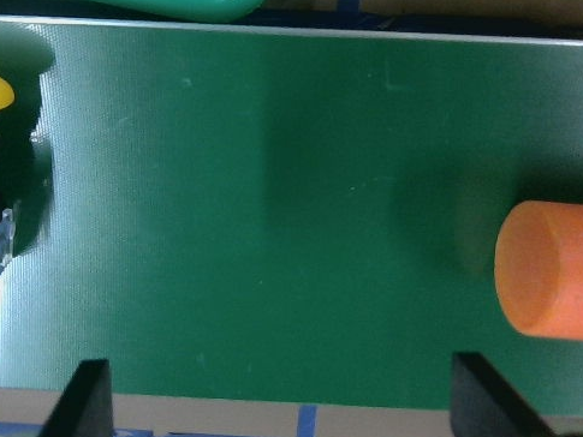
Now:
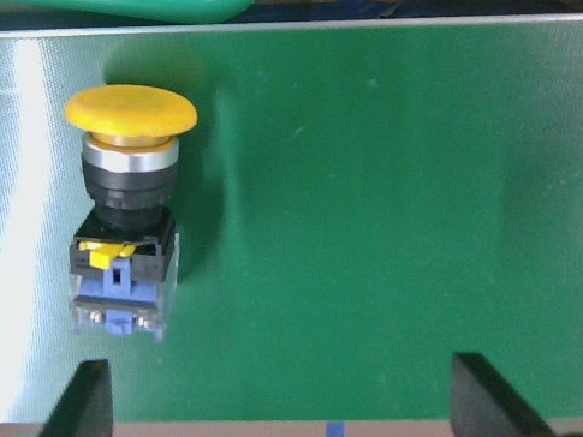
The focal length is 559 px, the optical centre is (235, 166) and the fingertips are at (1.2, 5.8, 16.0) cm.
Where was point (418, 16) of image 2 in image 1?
[413, 30]
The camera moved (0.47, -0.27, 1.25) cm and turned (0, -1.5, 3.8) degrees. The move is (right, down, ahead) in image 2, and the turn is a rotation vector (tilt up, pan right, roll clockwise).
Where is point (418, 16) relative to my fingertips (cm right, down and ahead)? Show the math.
Match in image 1: (413, 30)
Lens distortion: small
Corrected for the turn = (413, 30) rotated by (0, 1.5, -3.8) degrees = (420, 17)
Parallax in x = 420 - 418 = 2 px, too small to triangulate
Depth by eye: about 23.9 cm
Right of the camera = (x - centre x) * depth / focal length = (418 - 235) * 23.9 / 559 = 7.8 cm
Down from the camera = (y - centre y) * depth / focal length = (16 - 166) * 23.9 / 559 = -6.4 cm
Offset = (right, down, depth) - fingertips = (7.8, -6.4, 23.9) - (1.2, 5.8, 16.0) = (6.6, -12.2, 7.9) cm
Is that point where the fingertips would close? no
